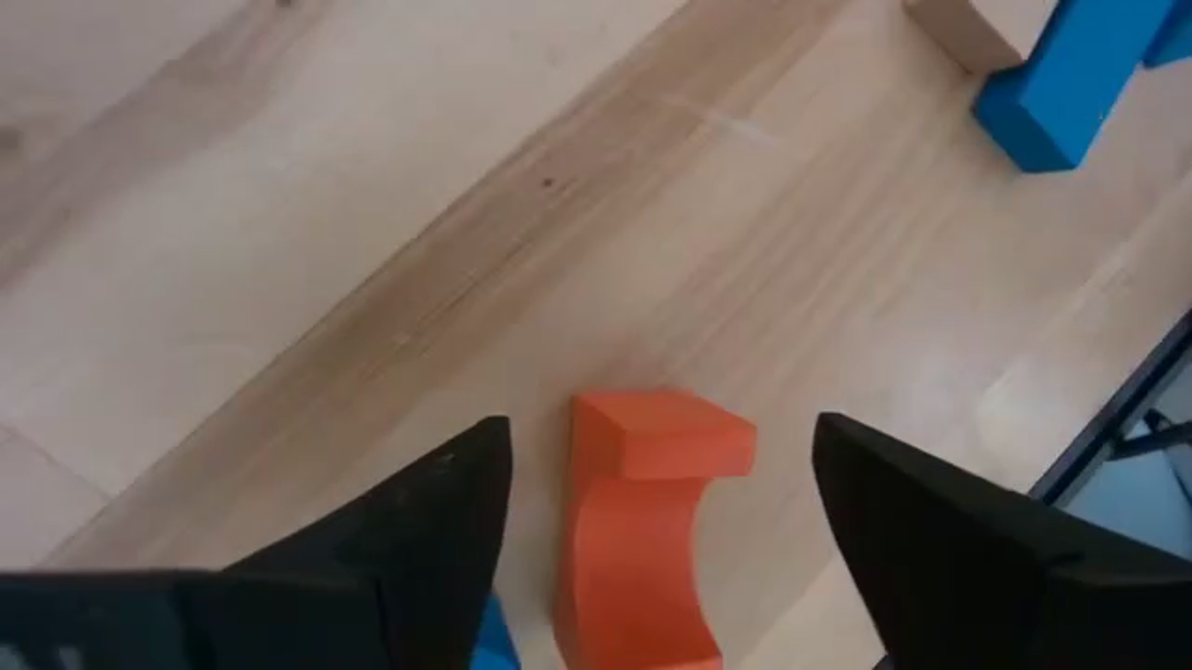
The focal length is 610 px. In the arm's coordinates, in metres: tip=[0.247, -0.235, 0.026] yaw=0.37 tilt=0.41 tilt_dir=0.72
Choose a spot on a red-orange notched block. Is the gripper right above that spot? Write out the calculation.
Red-orange notched block: at (643, 529)
Going straight down, the gripper lands at: (636, 430)
Offset right in the image: about 0.005 m
Offset up in the image: about -0.028 m
Image right, in the arm's axes = (cos(yaw), sin(yaw)) = (cos(0.37), sin(0.37)) = (0.932, 0.362)
Image up, in the arm's axes = (-sin(yaw), cos(yaw)) = (-0.362, 0.932)
Move = offset right * image right + offset up * image up = 0.005 * (0.932, 0.362) + (-0.028) * (-0.362, 0.932) = (0.015, -0.024) m
Target = tip + move = (0.247, -0.235) + (0.015, -0.024) = (0.262, -0.259) m
Distance to move = sqrt(0.015^2 + (-0.024)^2) = 0.028 m
Lined up (within 0.02 m)? 0.028 >= 0.02, so no
